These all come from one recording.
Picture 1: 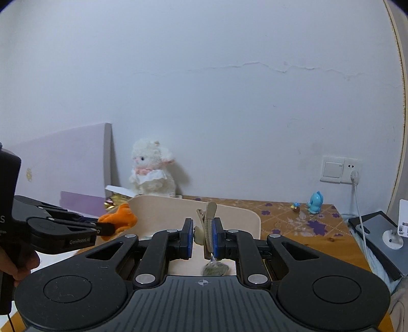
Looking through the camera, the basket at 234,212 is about 383 millimetres away.
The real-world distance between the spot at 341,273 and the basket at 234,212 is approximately 334 millimetres.
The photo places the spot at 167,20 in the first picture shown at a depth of 501 millimetres.
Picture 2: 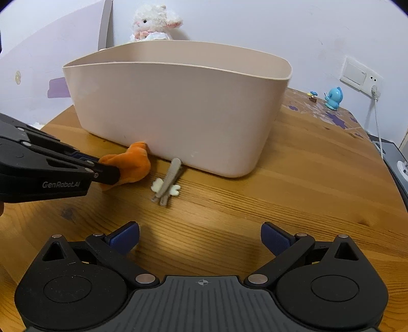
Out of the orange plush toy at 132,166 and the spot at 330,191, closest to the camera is the orange plush toy at 132,166.
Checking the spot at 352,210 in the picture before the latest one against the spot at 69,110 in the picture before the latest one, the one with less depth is the spot at 352,210 in the picture before the latest one.
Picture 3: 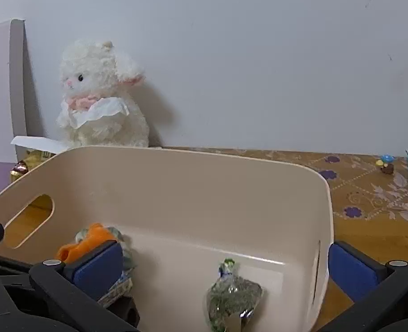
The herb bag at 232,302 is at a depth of 280 millimetres.
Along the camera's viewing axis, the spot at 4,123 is 612 millimetres out.
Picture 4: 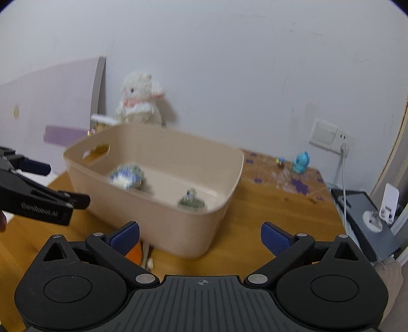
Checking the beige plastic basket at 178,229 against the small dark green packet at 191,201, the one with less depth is the beige plastic basket.
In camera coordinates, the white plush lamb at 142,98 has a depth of 528 millimetres.
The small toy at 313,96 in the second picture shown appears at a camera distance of 445 millimetres.
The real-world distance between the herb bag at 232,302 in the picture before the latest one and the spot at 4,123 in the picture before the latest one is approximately 594 millimetres.
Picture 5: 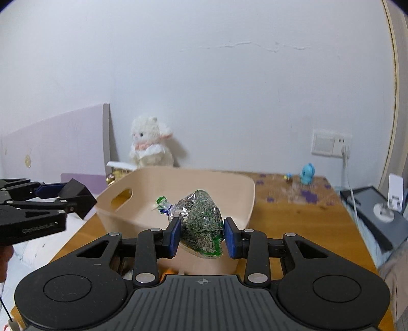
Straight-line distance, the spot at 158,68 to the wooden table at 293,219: 656 millimetres.
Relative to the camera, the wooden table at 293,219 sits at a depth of 444 millimetres.
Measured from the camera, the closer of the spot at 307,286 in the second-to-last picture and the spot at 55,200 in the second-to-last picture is the spot at 307,286 in the second-to-last picture.
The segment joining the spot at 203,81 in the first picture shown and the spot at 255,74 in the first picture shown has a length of 168 millimetres.
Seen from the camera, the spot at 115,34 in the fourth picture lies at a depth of 507 millimetres.
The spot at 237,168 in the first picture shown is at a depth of 639 millimetres.
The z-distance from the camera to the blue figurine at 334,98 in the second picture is 411 millimetres.
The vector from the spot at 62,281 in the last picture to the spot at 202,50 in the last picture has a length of 682 millimetres.
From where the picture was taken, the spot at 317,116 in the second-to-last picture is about 520 millimetres away.
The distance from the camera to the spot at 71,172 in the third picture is 380 millimetres.
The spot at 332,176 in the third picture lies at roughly 509 millimetres from the camera.
